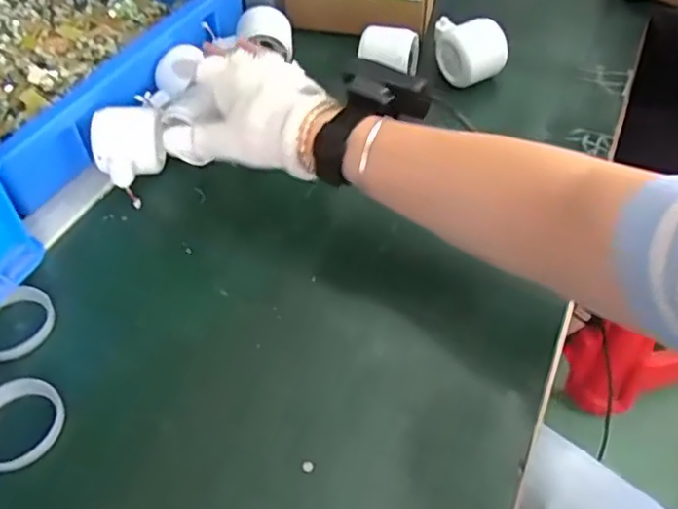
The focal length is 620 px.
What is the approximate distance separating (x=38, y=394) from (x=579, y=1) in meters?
0.725

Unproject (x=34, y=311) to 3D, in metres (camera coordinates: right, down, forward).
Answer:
(-0.233, 0.043, 0.490)

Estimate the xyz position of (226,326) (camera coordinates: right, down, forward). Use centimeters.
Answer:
(-8.3, 5.3, 46.8)

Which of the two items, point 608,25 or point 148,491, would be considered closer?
point 148,491

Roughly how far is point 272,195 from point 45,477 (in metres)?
0.272

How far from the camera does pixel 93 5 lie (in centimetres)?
76.4

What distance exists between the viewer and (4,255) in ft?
1.618

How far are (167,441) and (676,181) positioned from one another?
0.343 meters

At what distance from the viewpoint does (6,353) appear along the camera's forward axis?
1.514 ft

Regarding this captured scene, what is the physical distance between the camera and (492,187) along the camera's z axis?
391 mm

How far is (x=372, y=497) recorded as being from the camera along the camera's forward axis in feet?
1.255

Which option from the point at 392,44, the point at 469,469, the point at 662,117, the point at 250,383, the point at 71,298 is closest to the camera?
the point at 469,469

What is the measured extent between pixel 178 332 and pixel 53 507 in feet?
0.440

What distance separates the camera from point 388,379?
0.426 metres

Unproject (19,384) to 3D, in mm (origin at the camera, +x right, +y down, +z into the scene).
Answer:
(-219, 89, 441)

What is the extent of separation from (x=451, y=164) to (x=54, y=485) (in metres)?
0.323

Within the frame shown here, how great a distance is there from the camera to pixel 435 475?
388 mm

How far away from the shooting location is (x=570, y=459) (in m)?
0.532

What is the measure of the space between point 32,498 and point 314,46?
0.530m

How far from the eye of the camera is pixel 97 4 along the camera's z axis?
0.769 m

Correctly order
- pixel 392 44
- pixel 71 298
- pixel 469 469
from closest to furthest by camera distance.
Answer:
pixel 469 469, pixel 71 298, pixel 392 44

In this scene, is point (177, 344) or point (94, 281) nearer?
point (177, 344)

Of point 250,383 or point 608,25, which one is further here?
point 608,25
